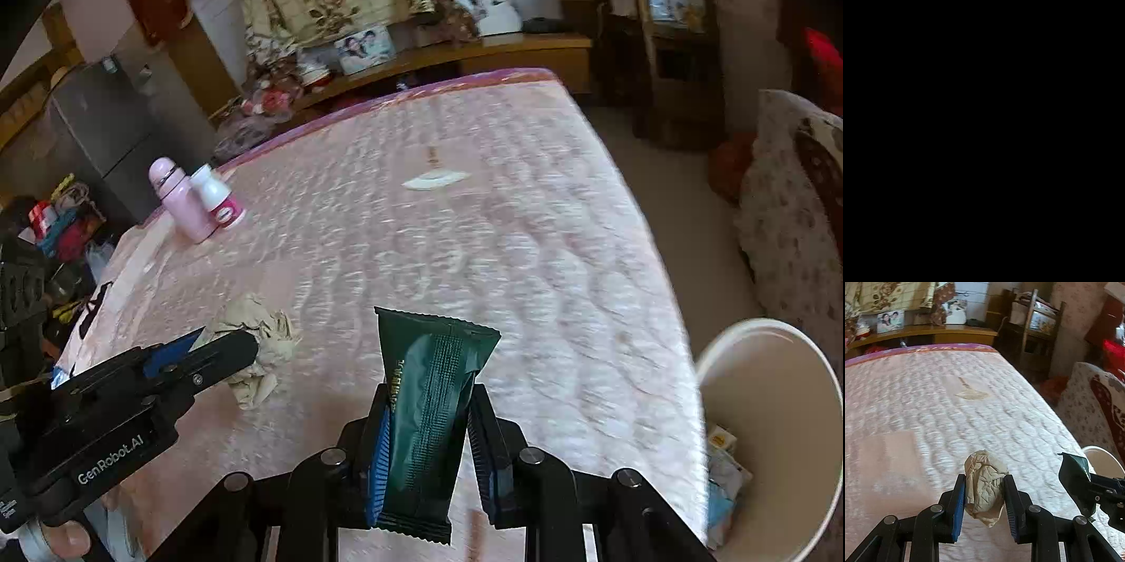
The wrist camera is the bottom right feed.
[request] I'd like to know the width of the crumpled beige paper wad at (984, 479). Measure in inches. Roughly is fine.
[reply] 1 inch
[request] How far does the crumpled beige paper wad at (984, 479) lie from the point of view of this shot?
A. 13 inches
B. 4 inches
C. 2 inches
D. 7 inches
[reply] B
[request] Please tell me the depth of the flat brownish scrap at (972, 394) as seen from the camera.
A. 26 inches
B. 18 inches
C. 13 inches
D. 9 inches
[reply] C
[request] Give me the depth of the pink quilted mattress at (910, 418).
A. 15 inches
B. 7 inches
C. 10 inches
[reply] C
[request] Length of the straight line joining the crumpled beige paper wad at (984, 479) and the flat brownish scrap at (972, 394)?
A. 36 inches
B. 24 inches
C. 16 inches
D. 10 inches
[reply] D
